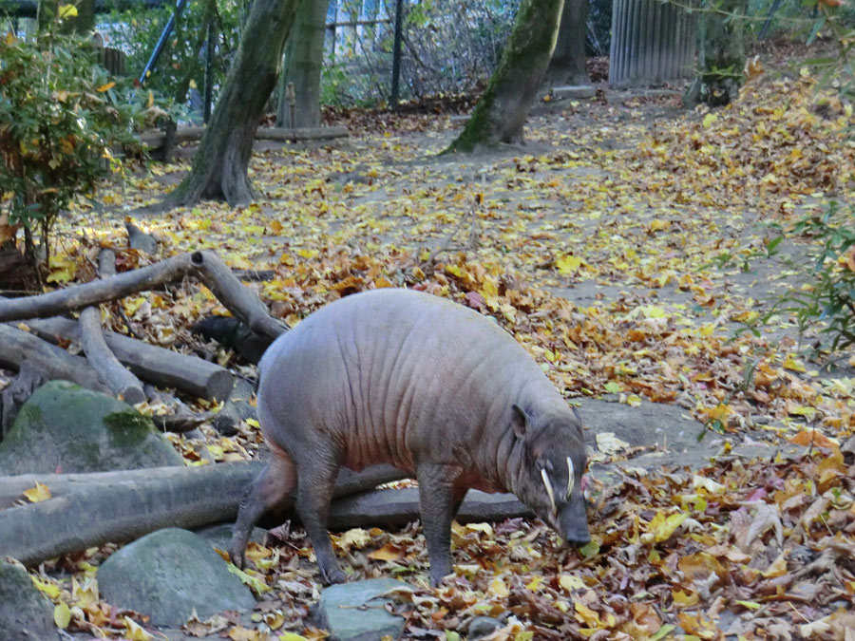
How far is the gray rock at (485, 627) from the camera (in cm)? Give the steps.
Edge pixels: (467, 636), (503, 624)
True size ≈ 13.1 cm
Apparent size = sqrt((503 - 467)^2 + (636 - 624)^2) = 38 px
Focal length ≈ 1040 px
Depth = focal length * true size / apparent size = 1040 * 13.1 / 38 = 358.5 cm
